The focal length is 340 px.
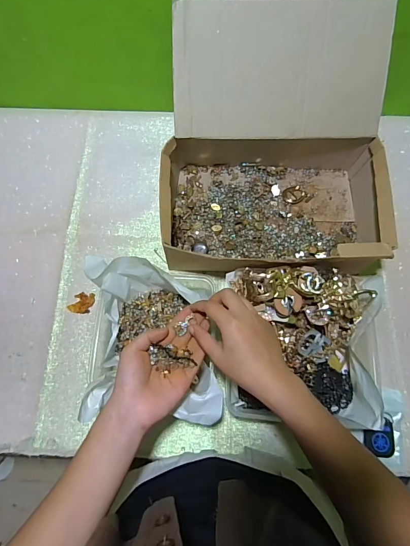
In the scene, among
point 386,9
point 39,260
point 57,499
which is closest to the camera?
point 57,499

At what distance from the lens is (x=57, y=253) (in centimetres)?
57.2

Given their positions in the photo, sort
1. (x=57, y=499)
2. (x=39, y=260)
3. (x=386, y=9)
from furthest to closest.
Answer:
(x=39, y=260)
(x=386, y=9)
(x=57, y=499)

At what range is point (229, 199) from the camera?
594 millimetres

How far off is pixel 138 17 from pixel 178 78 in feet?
0.365

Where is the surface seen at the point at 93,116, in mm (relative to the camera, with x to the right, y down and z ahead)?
(-224, -316, 651)

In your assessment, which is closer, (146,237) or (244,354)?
(244,354)

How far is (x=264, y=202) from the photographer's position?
0.596 meters

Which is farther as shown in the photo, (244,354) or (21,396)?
(21,396)

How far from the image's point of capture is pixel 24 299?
0.546 meters

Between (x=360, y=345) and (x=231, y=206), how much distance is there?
29.5cm

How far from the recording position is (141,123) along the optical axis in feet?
2.133

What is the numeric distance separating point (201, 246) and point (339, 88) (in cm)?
31.9

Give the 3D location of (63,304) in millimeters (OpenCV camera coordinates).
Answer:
(-225, 47, 547)

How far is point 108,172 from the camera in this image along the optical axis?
621mm

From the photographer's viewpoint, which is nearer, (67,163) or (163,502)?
(163,502)

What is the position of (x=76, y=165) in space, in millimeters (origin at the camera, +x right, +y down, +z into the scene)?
(-242, -205, 620)

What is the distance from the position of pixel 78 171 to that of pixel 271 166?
0.357 m

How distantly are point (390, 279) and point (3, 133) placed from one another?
2.455ft

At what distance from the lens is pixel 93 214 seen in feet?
1.950

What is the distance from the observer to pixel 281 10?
0.447 meters

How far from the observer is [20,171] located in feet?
2.009

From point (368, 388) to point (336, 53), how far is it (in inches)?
18.18
